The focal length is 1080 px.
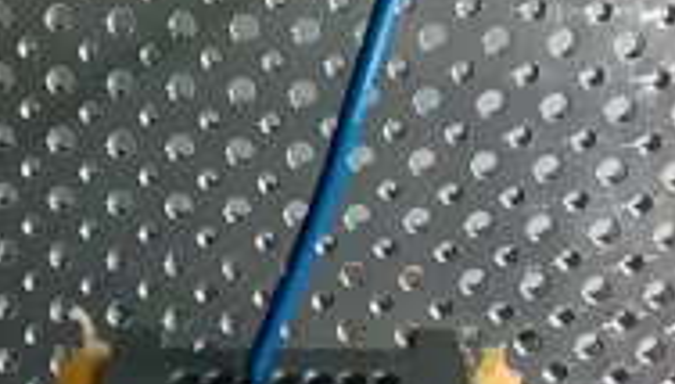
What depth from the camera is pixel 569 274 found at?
362mm

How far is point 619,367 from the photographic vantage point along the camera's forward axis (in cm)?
37.1

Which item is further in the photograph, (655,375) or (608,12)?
(655,375)

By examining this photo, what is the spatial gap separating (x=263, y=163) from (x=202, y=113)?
2.6 cm

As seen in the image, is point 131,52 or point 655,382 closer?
point 131,52

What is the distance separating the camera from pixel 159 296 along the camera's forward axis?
14.40 inches

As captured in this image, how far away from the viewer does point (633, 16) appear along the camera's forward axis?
1.124 feet

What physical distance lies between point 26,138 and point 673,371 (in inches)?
9.06

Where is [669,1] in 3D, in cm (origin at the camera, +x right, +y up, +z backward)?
(10.1, 5.8, -34.2)

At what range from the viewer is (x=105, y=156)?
1.165 ft

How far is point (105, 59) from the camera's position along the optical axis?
347 millimetres

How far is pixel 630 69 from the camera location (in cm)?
34.6

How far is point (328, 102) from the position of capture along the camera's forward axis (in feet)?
1.15

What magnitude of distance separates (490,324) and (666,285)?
0.06 m

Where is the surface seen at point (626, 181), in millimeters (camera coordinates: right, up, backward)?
(93, 3, -355)

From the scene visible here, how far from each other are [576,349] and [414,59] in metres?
0.11

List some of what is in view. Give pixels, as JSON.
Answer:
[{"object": "blue cable", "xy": [364, 98]}]
